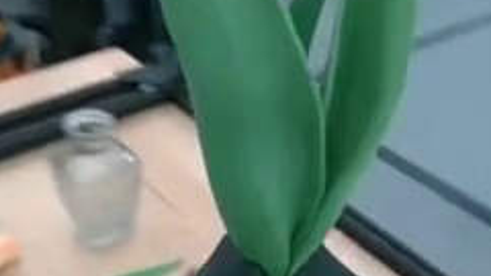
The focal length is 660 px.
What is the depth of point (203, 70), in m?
0.091
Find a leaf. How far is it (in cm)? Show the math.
Pixel: (254, 97)
Opposite edges: (171, 32), (282, 2)
Size in the image = √((282 − 171)² + (32 − 2)²) = 115 px
Actual size ≈ 1.6 cm
Depth = focal length × actual size / size in the image = 660 × 1.6 / 115 = 9.2 cm
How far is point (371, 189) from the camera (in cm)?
212.6
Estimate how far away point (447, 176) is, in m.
2.178
